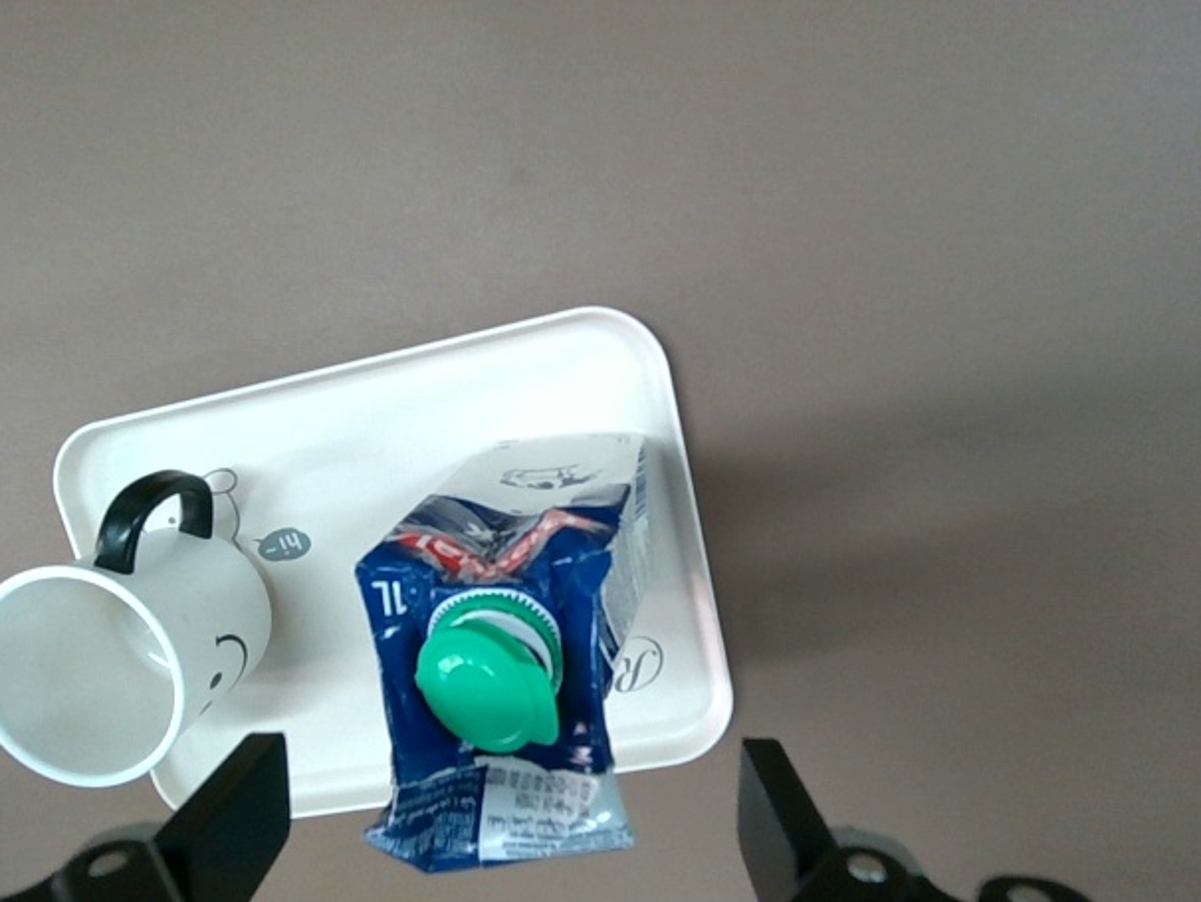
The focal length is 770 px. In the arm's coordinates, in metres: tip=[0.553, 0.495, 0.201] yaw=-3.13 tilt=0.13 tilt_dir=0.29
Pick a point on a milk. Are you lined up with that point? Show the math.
Milk: at (504, 675)
Where the gripper would land: (522, 756)
Offset right in the image ~ -0.003 m
Offset up in the image ~ 0.019 m
Image right, in the arm's axes = (cos(yaw), sin(yaw)) = (cos(-3.13), sin(-3.13)) = (-1.000, -0.012)
Image up, in the arm's axes = (-sin(yaw), cos(yaw)) = (0.012, -1.000)
Move = offset right * image right + offset up * image up = -0.003 * (-1.000, -0.012) + 0.019 * (0.012, -1.000) = (0.003, -0.019) m
Target = tip + move = (0.553, 0.495) + (0.003, -0.019) = (0.556, 0.476) m
Distance to move = sqrt(0.003**2 + (-0.019)**2) = 0.019 m
Lined up (within 0.02 m)? 0.019 < 0.02, so yes
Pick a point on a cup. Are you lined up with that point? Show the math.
Cup: at (102, 665)
Where the gripper would land: (522, 756)
Offset right in the image ~ -0.221 m
Offset up in the image ~ -0.049 m (measured parallel to the ground, though from here the point appears above the landing spot)
Image right, in the arm's axes = (cos(yaw), sin(yaw)) = (cos(-3.13), sin(-3.13)) = (-1.000, -0.012)
Image up, in the arm's axes = (-sin(yaw), cos(yaw)) = (0.012, -1.000)
Move = offset right * image right + offset up * image up = -0.221 * (-1.000, -0.012) + (-0.049) * (0.012, -1.000) = (0.220, 0.052) m
Target = tip + move = (0.553, 0.495) + (0.220, 0.052) = (0.773, 0.547) m
Distance to move = sqrt(0.220**2 + 0.052**2) = 0.226 m
Lined up (within 0.02 m)? 0.226 >= 0.02, so no
